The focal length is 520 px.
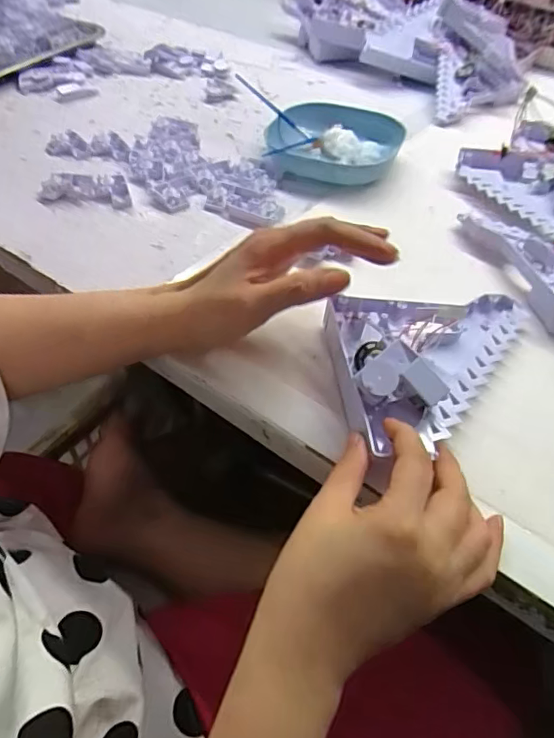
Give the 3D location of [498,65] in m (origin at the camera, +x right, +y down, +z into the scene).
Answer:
(0.289, -0.395, 0.674)

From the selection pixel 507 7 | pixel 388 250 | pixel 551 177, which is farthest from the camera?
pixel 507 7

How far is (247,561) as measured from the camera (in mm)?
490

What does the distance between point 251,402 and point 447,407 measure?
0.127 m

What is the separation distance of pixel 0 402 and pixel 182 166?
30.8 centimetres

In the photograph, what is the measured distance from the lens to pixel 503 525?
288 mm

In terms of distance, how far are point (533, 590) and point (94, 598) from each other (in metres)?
0.282

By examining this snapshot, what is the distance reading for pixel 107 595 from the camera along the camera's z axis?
37.3 centimetres

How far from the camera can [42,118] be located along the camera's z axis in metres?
0.611

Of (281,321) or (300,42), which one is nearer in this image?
(281,321)

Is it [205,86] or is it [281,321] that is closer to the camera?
[281,321]

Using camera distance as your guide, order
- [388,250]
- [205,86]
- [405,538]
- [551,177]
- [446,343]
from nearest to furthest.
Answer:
[405,538]
[388,250]
[446,343]
[551,177]
[205,86]

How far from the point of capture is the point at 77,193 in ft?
1.631

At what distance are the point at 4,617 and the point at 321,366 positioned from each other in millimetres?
236

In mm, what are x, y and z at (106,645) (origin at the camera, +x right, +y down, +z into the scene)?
(-111, 181, 338)

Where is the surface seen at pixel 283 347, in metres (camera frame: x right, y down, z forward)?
(0.005, -0.016, 0.382)

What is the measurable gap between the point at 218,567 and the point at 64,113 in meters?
0.561

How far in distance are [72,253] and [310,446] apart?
0.274 metres

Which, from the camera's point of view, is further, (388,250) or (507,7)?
(507,7)

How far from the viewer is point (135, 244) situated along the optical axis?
18.01 inches

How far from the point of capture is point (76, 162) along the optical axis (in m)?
0.545

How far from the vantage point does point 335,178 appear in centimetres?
52.4

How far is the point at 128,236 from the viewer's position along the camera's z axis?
465mm
